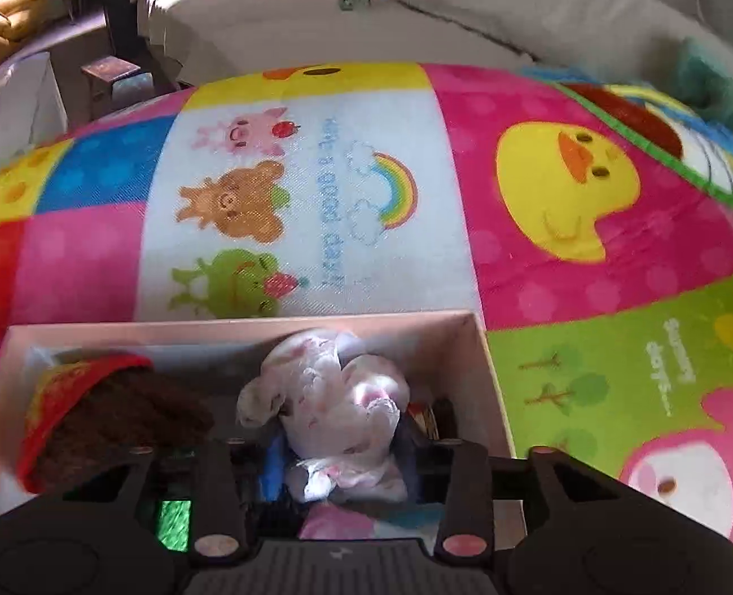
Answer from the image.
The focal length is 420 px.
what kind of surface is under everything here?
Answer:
a colorful cartoon-print fabric or mat
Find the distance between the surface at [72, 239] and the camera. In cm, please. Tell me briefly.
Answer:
Roughly 22.1 cm from the viewpoint.
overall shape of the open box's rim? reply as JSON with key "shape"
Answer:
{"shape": "rectangle"}
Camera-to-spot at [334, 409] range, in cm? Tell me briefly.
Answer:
The spot at [334, 409] sits about 11.8 cm away.
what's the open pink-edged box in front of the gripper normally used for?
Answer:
holding or storing small items
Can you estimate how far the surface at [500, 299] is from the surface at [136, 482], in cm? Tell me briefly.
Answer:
Looks like 20.9 cm.
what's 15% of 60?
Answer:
9
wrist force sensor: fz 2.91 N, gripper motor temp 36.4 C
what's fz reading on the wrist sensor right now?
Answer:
The wrist sensor's fz reads 2.91 N.
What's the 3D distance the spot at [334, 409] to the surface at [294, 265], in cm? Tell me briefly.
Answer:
It comes to 13.0 cm.
